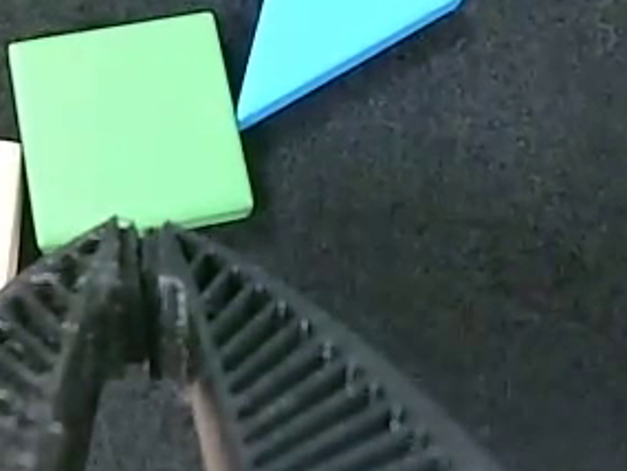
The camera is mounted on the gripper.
Q: Depth-wise, how much farther is pixel (423, 236) than pixel (185, 258), in inches? Digits only.
A: 1.9
Q: Need depth of the blue triangle seen at (331, 27) from the camera. Measure in inches. Digits only.
A: 6.8
Q: depth from camera for the green square seen at (130, 133)
Measure in inches. Digits only.
A: 6.4
Q: Is the distance from the camera to pixel (14, 205) smaller than the distance from the camera to pixel (577, 69)? Reply YES or NO.
A: YES.
